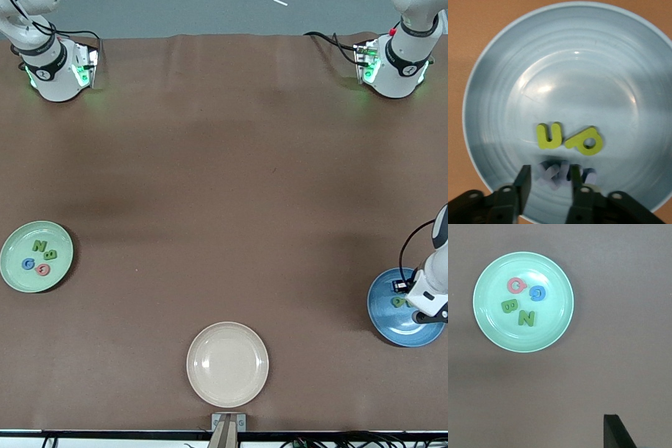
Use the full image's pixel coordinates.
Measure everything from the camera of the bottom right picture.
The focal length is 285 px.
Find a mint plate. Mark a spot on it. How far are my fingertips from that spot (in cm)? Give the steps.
Where the fingertips would meet: pixel (519, 420), depth ≈ 16.4 cm
Mint plate: pixel (488, 331), depth ≈ 57.1 cm
Ahead = object depth - fingertip depth = 57.1 - 16.4 = 40.7 cm
Right of the fingertips ≈ -8.9 cm
Down from the fingertips ≈ -3.0 cm
Distance = √(ahead² + right² + down²) = √(40.7² + (-8.9)² + (-3.0)²) = 41.8 cm
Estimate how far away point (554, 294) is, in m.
0.573
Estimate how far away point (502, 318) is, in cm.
58.1
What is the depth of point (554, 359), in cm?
59.5
